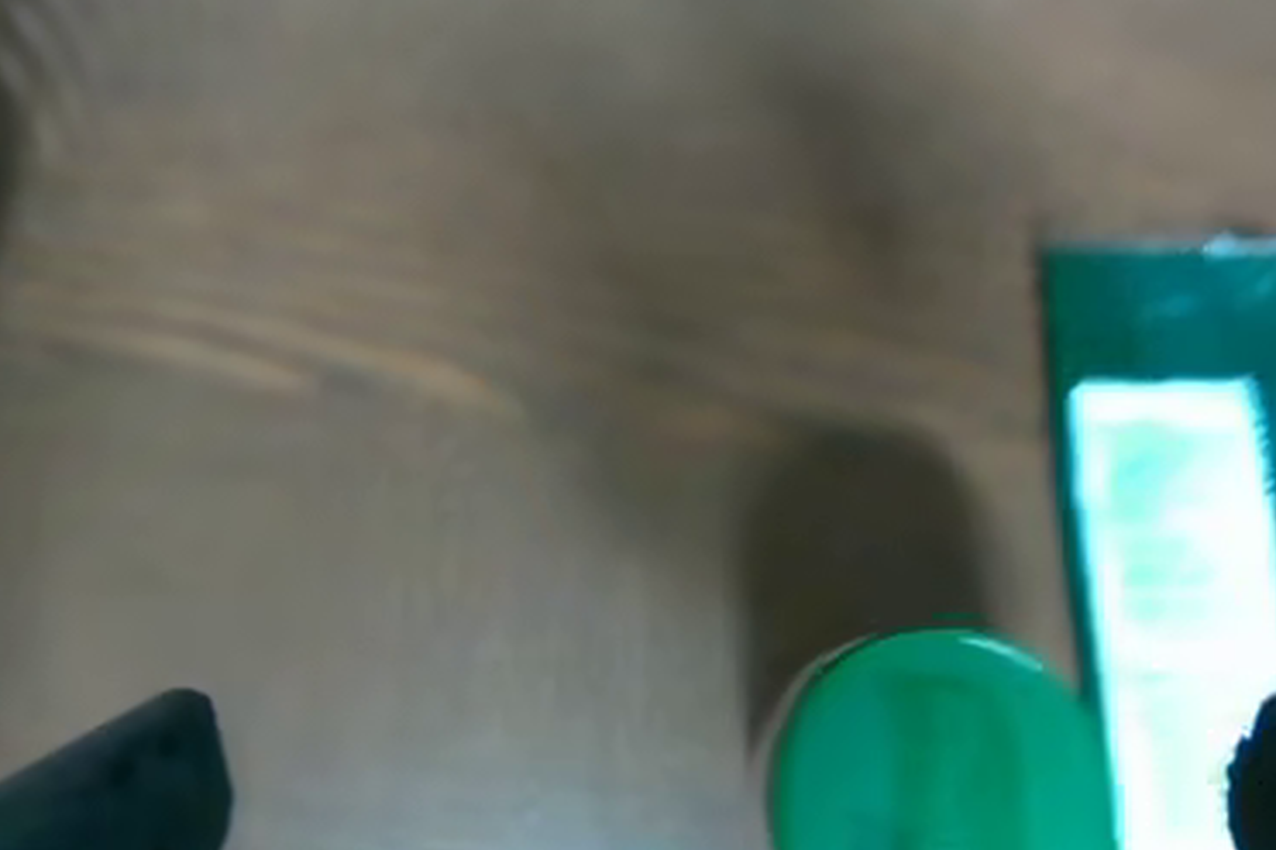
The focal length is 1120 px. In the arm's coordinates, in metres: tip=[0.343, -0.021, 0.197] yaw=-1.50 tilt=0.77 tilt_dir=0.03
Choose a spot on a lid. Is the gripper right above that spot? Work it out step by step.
Lid: at (937, 796)
Spot straight below the gripper: (678, 733)
Offset right in the picture ≈ 0.048 m
Offset up in the picture ≈ -0.010 m
Picture right, in the arm's axes = (cos(yaw), sin(yaw)) = (cos(-1.50), sin(-1.50)) = (0.071, -0.997)
Picture up, in the arm's axes = (-sin(yaw), cos(yaw)) = (0.997, 0.071)
Move = offset right × picture right + offset up × picture up = 0.048 × (0.071, -0.997) + (-0.010) × (0.997, 0.071) = (-0.007, -0.049) m
Goal = tip + move = (0.343, -0.021) + (-0.007, -0.049) = (0.336, -0.070) m
Length of the move = √((-0.007)² + (-0.049)²) = 0.049 m
Lined up (within 0.02 m)? 0.049 ≥ 0.02, so no
